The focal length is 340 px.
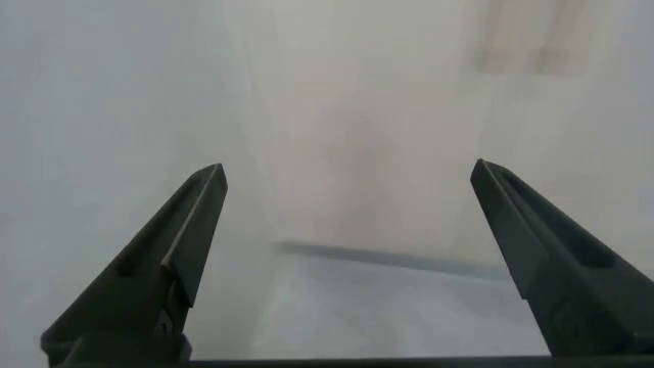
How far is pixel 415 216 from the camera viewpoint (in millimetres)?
698

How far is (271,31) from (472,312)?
0.75m

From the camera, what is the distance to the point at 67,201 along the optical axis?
0.981 feet

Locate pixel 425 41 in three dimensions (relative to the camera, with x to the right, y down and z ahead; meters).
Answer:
(0.149, -0.217, 0.478)

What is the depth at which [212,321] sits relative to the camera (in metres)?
0.56

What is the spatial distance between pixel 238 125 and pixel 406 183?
1.112 ft

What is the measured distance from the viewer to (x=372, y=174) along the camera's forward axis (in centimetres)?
64.7

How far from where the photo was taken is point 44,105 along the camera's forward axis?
27.4 cm

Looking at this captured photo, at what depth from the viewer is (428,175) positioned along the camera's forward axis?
62.8cm

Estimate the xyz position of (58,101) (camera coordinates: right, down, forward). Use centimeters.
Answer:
(-23.5, -7.7, 28.5)

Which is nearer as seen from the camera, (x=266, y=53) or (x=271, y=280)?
(x=266, y=53)

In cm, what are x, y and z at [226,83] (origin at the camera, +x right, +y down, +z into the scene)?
(-16.3, -17.4, 53.9)

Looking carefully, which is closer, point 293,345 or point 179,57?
point 179,57

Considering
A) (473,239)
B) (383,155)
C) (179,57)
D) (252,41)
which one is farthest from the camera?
(473,239)

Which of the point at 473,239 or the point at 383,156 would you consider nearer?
the point at 383,156

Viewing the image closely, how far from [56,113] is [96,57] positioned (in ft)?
0.24

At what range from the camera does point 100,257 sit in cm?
33.7

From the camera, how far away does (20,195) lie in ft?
0.86

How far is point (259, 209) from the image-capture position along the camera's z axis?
713mm

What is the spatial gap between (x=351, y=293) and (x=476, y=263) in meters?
0.31

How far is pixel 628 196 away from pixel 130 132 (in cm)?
80.4

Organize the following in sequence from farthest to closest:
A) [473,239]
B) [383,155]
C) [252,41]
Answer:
[473,239] > [383,155] > [252,41]

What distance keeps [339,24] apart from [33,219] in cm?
43.7
